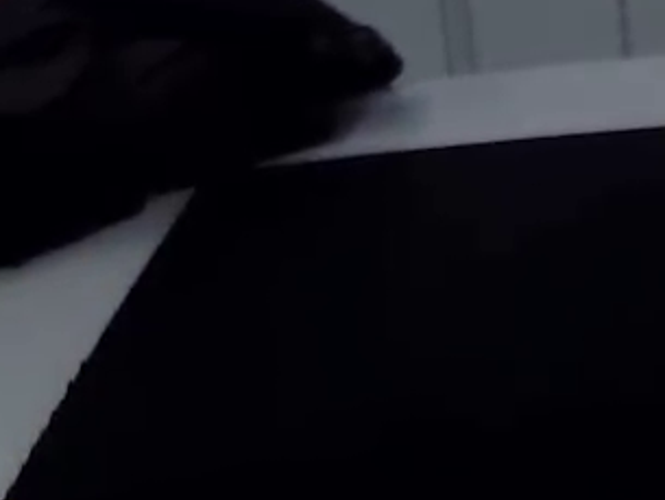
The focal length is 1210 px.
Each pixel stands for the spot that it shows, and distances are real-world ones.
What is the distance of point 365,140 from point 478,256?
0.301 m

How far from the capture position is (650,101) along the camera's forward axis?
36.46 inches

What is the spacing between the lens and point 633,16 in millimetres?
3362

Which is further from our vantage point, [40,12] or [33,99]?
[40,12]

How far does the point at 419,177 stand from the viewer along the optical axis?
2.682ft

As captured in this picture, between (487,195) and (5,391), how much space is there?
1.080 feet

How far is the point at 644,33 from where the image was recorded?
11.060 feet

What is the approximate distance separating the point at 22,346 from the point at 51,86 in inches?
8.09

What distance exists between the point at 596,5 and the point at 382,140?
2.599 meters

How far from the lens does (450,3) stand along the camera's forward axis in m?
3.464

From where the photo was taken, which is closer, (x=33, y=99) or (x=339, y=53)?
(x=33, y=99)

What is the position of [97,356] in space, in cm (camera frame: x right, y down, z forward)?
(-13.1, 5.7, 64.6)

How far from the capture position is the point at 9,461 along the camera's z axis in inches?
22.86

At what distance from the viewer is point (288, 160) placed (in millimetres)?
936

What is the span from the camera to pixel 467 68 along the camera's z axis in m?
3.525

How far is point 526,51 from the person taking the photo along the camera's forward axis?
3469mm

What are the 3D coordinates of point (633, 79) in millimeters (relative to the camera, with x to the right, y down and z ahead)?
(254, -148, 997)

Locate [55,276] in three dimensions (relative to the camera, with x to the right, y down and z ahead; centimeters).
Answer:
(-19.6, 1.5, 81.5)

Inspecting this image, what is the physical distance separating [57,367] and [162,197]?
27.4 centimetres

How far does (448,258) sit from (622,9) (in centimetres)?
287.5
